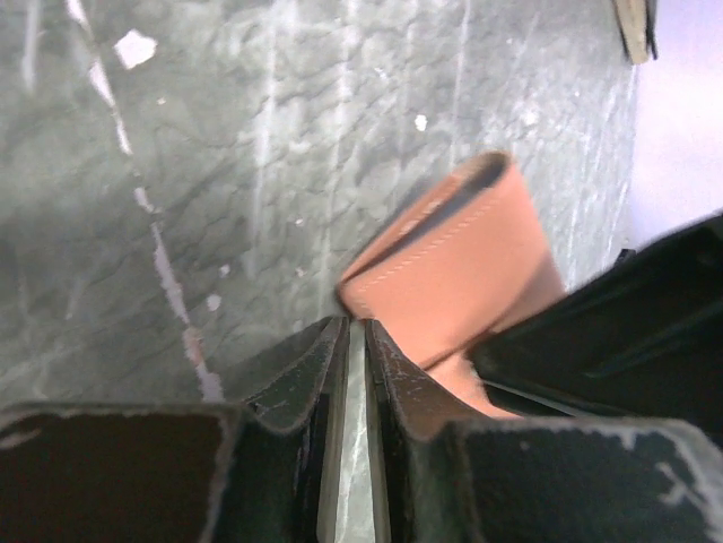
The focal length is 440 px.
(1) Pixel (45, 76) and pixel (373, 267): which one is nearer to the camera? Return JSON.
Solution: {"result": "pixel (45, 76)"}
(2) I'd like to know how much farther pixel (485, 248) is than pixel (558, 440) from where the camera is. (Unit: cm) Return JSON.
Solution: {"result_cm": 11.2}
(3) How far does pixel (410, 315) lie from the point of view of this shot (cm)? Return JSON.
Solution: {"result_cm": 14.9}
(4) Can you estimate how far pixel (485, 248) is from pixel (558, 440) (cm)? Return JSON.
Solution: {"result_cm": 11.7}
(5) Let me know the depth of pixel (458, 322). (Unit: cm) Return JSON.
Solution: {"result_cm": 15.6}
(6) Can you tell how far pixel (328, 197) is from the camera (cm)? Return JSON.
Solution: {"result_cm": 14.3}
